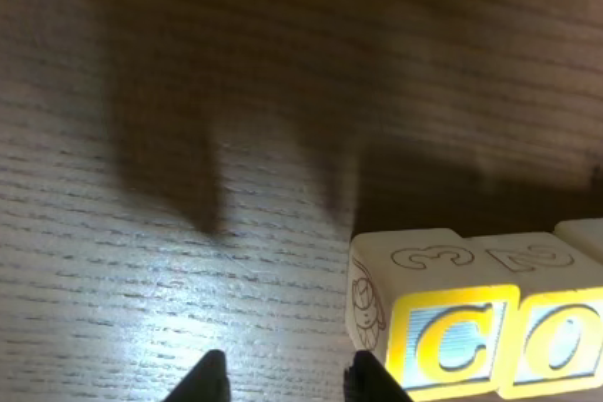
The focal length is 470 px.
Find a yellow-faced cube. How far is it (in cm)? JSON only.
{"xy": [568, 327], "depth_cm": 10.5}
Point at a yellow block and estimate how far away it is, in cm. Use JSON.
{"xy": [446, 361], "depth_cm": 10.4}
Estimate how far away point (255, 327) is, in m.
0.128
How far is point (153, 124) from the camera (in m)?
0.104
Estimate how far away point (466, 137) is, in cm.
11.7
